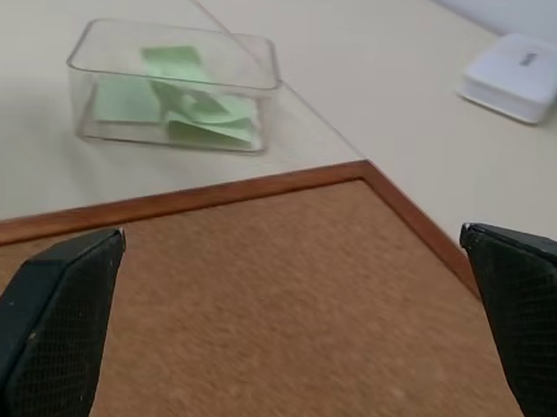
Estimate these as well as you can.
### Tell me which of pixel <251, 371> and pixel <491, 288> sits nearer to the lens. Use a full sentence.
Of pixel <251, 371> and pixel <491, 288>, the one in front from the camera's view is pixel <491, 288>.

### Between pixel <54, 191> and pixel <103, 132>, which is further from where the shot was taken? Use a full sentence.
Of pixel <103, 132> and pixel <54, 191>, the camera is farther from pixel <103, 132>.

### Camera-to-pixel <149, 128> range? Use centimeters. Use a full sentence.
The z-distance from the camera to pixel <149, 128> is 35.5 centimetres.

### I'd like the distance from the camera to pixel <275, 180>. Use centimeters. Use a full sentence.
Seen from the camera, pixel <275, 180> lies at a depth of 33.3 centimetres.

